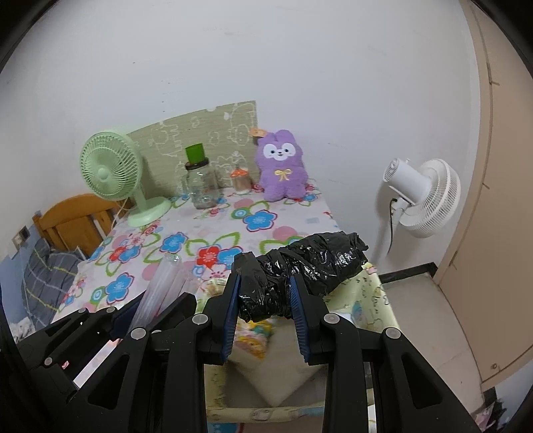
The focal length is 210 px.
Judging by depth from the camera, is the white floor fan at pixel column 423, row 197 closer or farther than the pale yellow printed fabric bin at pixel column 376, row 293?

Farther.

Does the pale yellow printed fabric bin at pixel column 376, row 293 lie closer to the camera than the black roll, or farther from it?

Farther.

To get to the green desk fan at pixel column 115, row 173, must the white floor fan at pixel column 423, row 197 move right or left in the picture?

Left.

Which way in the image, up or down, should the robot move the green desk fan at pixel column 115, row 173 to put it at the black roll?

Down.

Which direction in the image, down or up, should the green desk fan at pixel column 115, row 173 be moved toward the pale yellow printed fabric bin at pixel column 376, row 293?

Down.

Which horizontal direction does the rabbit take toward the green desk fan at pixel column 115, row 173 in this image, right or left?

Left.

